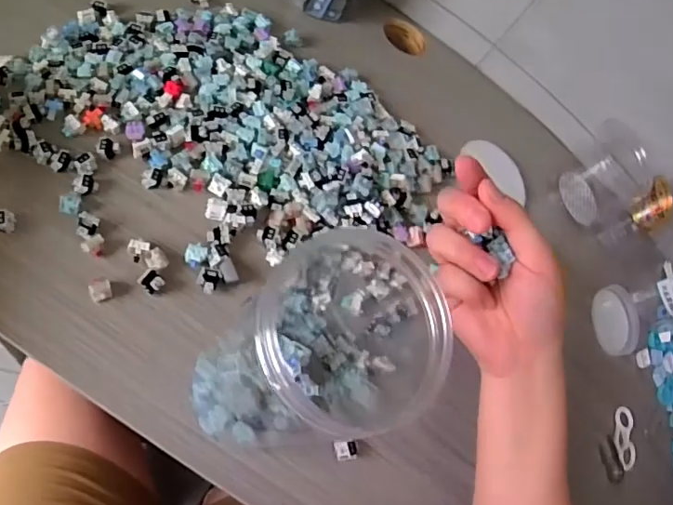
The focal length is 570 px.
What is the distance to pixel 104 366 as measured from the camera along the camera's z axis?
0.36 metres

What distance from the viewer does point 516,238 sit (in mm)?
323

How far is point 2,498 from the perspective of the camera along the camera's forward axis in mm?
433

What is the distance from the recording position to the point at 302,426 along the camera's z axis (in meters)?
0.39

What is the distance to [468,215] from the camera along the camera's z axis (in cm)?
31.6

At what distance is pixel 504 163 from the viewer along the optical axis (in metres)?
0.56

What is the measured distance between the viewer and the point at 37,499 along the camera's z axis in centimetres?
43.7

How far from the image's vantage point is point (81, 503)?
455mm

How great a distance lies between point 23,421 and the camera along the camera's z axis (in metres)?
0.51
